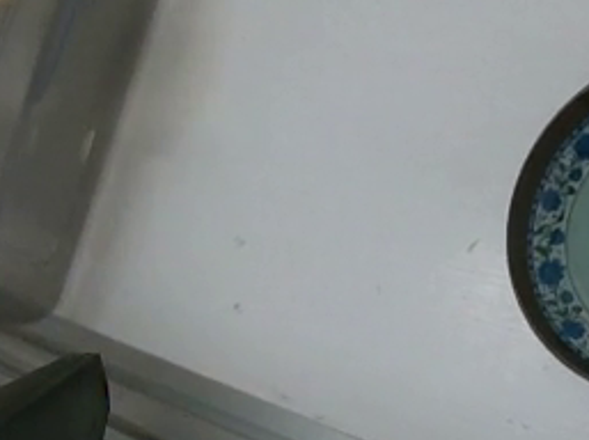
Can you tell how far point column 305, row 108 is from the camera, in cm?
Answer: Maybe 54 cm.
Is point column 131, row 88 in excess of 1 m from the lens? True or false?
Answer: False
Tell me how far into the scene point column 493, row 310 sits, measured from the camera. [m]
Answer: Point column 493, row 310 sits about 0.42 m away.
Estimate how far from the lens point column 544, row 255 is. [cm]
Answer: Maybe 40 cm.
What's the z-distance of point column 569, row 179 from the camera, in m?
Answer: Its depth is about 0.40 m.
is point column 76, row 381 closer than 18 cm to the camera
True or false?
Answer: True
